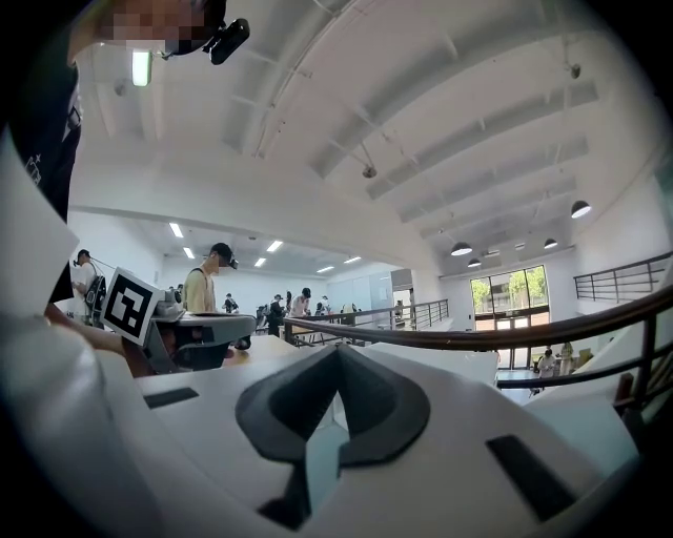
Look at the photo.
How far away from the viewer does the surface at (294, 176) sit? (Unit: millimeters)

2521 millimeters

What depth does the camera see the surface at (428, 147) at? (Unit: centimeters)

228.3 centimeters

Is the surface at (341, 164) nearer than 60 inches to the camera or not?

nope

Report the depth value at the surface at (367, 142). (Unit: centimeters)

217.0 centimeters

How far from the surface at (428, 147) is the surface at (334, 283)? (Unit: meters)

4.708 meters

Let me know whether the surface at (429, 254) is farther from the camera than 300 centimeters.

yep

